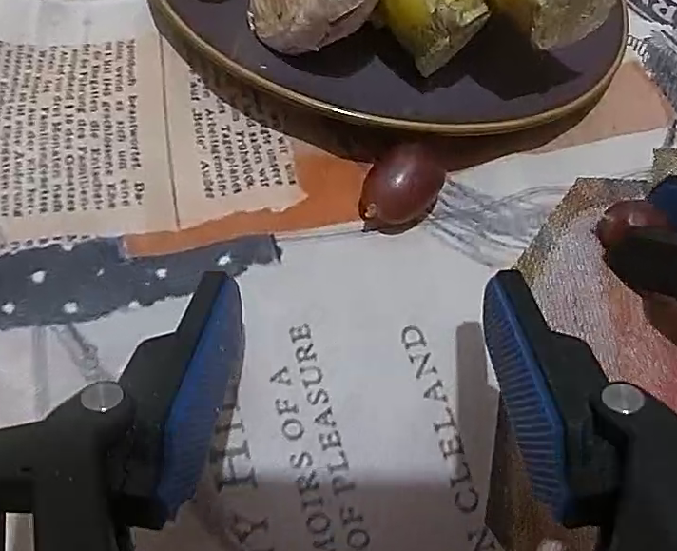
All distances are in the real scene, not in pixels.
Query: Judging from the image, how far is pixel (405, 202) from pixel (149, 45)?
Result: 3.9 inches
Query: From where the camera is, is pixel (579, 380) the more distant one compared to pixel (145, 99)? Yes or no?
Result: no
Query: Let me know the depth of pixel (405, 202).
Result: 6.1 inches
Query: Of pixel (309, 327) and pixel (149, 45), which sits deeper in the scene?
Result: pixel (149, 45)
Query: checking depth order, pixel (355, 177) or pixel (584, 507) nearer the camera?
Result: pixel (584, 507)
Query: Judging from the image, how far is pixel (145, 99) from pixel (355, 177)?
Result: 2.7 inches
